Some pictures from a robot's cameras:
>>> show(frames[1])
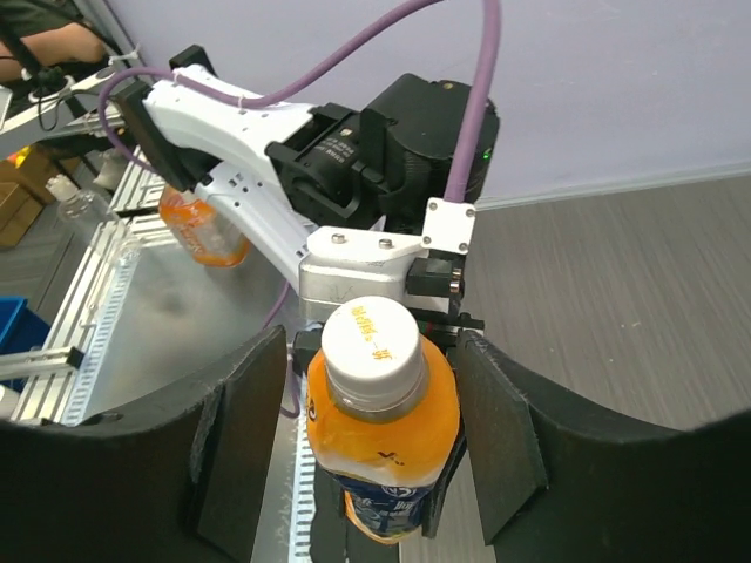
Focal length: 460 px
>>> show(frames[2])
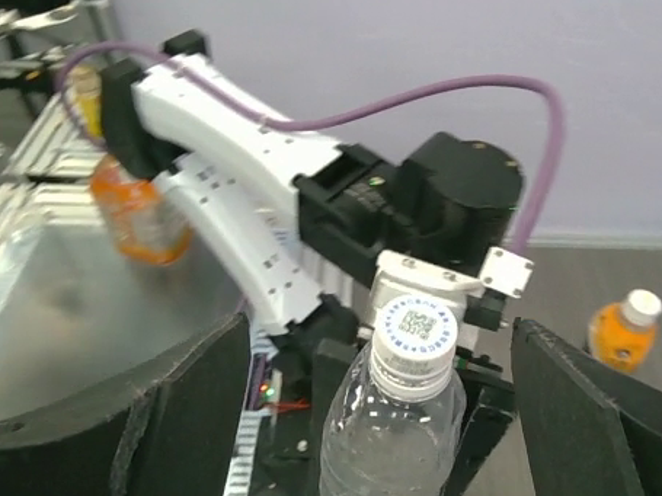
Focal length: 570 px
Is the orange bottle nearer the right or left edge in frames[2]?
Right
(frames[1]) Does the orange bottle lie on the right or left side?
Left
